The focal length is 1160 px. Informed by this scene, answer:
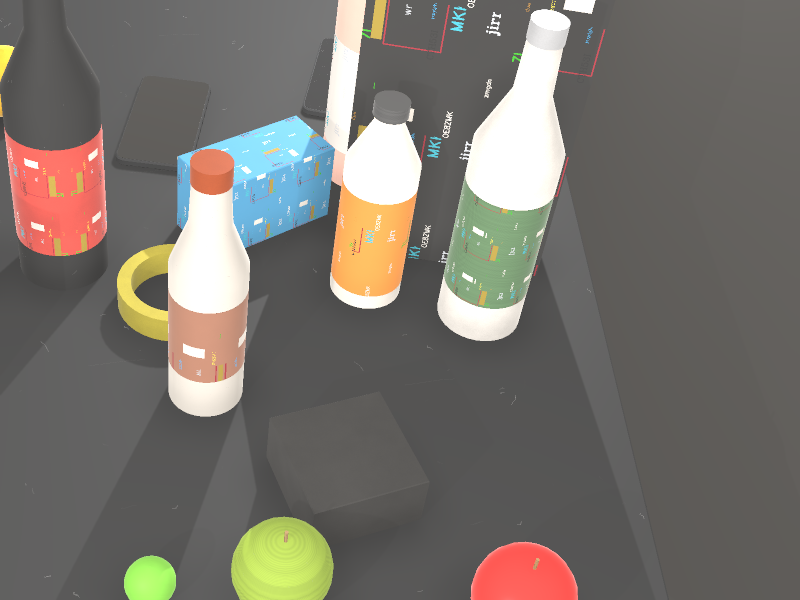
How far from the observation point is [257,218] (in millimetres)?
1066

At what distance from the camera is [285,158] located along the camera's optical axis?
1.06m

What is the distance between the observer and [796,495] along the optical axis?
1.13 meters

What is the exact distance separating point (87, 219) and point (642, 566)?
0.53 m

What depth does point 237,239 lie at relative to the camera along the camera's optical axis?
0.84 metres

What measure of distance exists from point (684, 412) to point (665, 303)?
165mm

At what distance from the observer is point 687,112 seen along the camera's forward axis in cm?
150.2

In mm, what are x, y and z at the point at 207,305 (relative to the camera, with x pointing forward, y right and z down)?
(843, -140, 4)

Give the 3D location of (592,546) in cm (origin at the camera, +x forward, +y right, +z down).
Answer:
(88.4, 14.7, 18.9)

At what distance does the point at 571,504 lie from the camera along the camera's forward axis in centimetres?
91.1

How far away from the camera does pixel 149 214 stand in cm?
109.8

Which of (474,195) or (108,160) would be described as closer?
(474,195)

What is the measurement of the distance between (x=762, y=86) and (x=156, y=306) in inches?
28.00

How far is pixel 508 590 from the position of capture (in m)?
0.77

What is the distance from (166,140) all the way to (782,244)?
643mm

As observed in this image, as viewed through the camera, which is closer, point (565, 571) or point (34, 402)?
point (565, 571)

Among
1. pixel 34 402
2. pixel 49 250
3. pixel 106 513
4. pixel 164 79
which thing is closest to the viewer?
pixel 106 513
